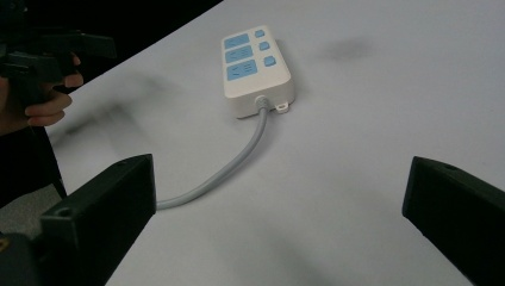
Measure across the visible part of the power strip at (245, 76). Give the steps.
Real size ≈ 6.6 cm
Edges: (224, 83), (284, 65)
Apparent size = √((284 - 224)² + (83 - 65)²) = 63 px
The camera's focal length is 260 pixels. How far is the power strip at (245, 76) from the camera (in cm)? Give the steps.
Depth = focal length × real size / apparent size = 260 × 6.6 / 63 = 27.2 cm
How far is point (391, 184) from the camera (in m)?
0.18
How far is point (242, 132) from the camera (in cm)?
26.3
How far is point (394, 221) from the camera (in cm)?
16.3
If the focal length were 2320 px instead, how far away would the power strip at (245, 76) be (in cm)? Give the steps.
Depth = focal length × real size / apparent size = 2320 × 6.6 / 63 = 243.0 cm
